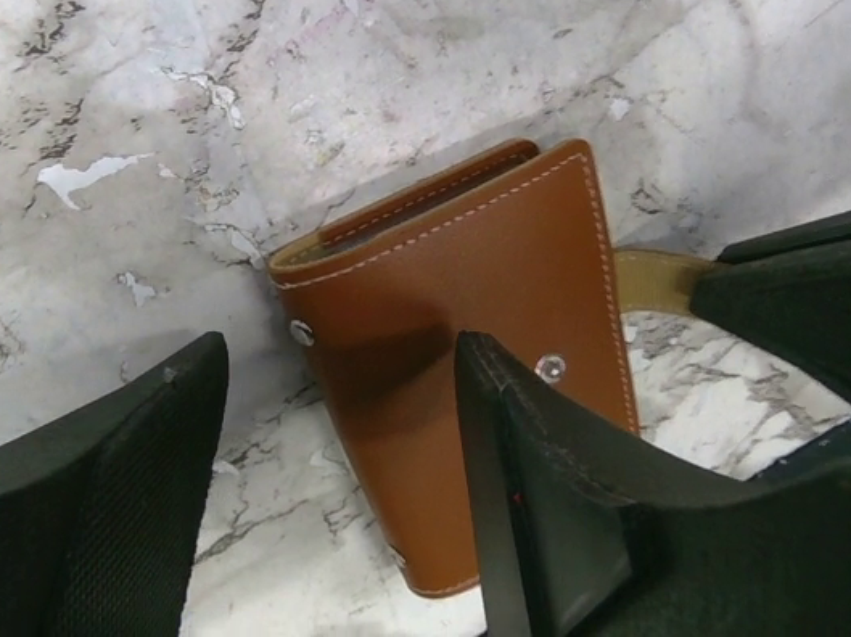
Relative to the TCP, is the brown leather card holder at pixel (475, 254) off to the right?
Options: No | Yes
Yes
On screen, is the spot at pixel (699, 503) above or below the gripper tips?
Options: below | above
below
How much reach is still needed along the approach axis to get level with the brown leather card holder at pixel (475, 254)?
0.019 m
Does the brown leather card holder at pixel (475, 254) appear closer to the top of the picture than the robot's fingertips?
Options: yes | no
yes
